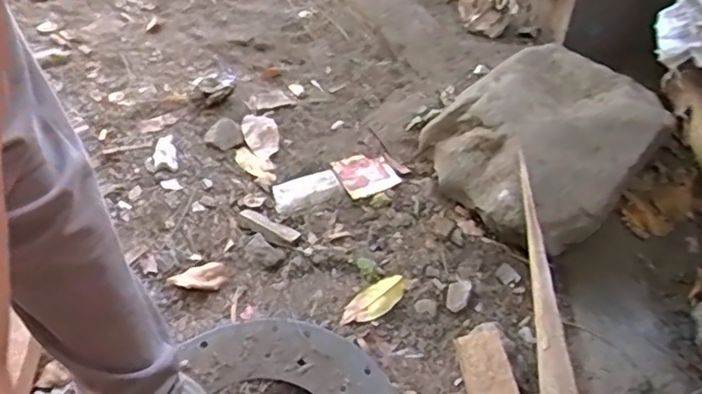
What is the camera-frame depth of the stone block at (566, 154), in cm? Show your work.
Edges: (613, 70), (490, 230)
Real size parallel to the image plane ≈ 29.3 cm
Size in pixels = √((613 − 490)² + (230 − 70)²) = 202 px
Focal length ≈ 600 px
Depth = focal length × real size / size in pixels = 600 × 29.3 / 202 = 87.0 cm
